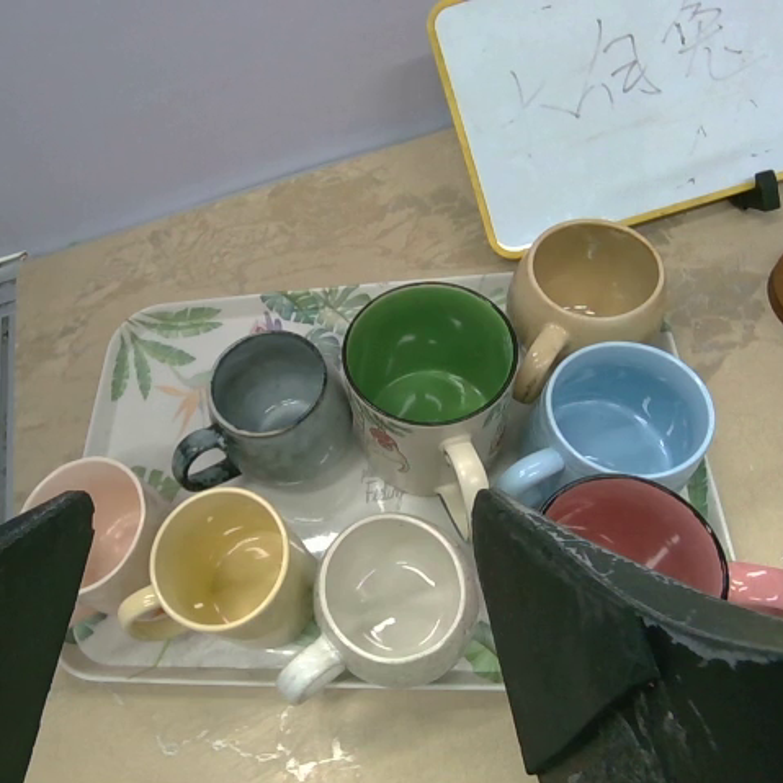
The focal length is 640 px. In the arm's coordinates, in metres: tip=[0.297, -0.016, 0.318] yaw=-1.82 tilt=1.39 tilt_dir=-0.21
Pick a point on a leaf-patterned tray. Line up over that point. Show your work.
Leaf-patterned tray: pixel (164, 350)
Going straight down, the gripper lands at: (375, 660)
Error right in the picture ≈ -0.177 m
Error up in the picture ≈ 0.272 m
Picture right, in the arm's axes = (cos(yaw), sin(yaw)) = (cos(-1.82), sin(-1.82)) = (-0.247, -0.969)
Picture up, in the arm's axes = (-sin(yaw), cos(yaw)) = (0.969, -0.247)
Move = error right × picture right + error up × picture up = -0.177 × (-0.247, -0.969) + 0.272 × (0.969, -0.247) = (0.307, 0.104) m
Goal = tip + move = (0.297, -0.016) + (0.307, 0.104) = (0.604, 0.088) m
Distance to move = √(0.307² + 0.104²) = 0.324 m
Lined up before moving (within 0.02 m)? 0.324 ≥ 0.02, so no
